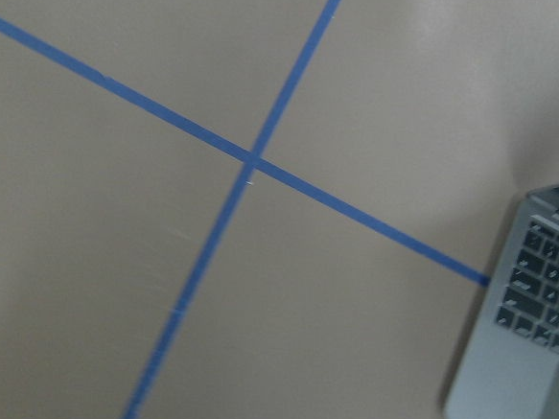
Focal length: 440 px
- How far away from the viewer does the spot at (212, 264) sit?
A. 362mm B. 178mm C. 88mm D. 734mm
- A.
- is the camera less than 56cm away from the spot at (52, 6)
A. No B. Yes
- B.
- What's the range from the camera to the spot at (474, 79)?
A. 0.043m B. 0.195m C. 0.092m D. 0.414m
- D.
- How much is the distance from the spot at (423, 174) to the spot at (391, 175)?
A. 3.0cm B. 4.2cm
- A.
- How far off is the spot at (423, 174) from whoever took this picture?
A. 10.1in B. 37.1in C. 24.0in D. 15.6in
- D.
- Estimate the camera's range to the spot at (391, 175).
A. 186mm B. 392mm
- B.
